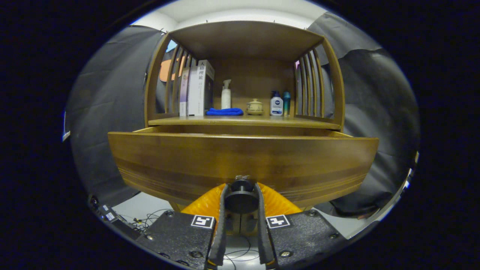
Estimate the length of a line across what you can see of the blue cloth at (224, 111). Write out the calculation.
Real size ≈ 15.8 cm
Endpoints: (206, 111), (242, 111)
Size in the image = 242 - 206 = 36 px
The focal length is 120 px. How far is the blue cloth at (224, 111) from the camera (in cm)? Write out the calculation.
Distance from the camera = focal length × real size / size in the image = 120 × 15.8 / 36 = 52.7 cm
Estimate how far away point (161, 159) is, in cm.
13.7
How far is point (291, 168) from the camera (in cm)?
13.8
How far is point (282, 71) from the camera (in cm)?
58.8
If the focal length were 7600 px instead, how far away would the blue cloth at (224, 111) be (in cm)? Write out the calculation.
Distance from the camera = focal length × real size / size in the image = 7600 × 15.8 / 36 = 3335.6 cm
